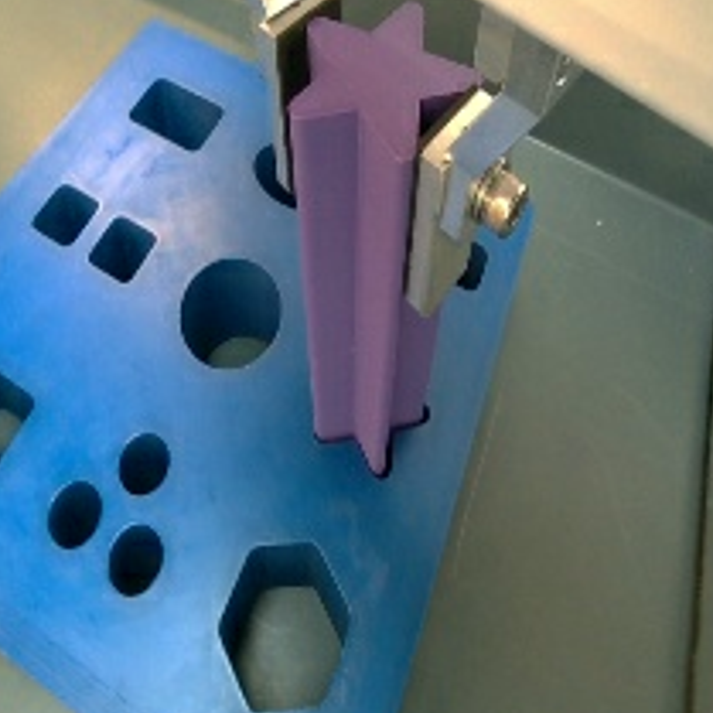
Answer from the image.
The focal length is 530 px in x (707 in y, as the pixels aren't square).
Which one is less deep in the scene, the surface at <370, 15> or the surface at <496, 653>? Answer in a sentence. Between the surface at <496, 653> and the surface at <370, 15>, the nearer to the camera turns out to be the surface at <496, 653>.
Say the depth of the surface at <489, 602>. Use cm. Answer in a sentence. Judging by eye, the surface at <489, 602> is 24.1 centimetres from the camera.
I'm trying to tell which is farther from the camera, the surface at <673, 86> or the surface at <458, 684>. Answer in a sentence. Between the surface at <673, 86> and the surface at <458, 684>, the one lying at greater depth is the surface at <458, 684>.
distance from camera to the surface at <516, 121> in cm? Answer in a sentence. The surface at <516, 121> appears at a camera distance of 9.9 centimetres.
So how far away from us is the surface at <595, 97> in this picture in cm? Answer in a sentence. The z-distance from the camera to the surface at <595, 97> is 33.3 centimetres.
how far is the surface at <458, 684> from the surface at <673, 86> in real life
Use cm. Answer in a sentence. The real-world distance between the surface at <673, 86> and the surface at <458, 684> is approximately 20.5 centimetres.
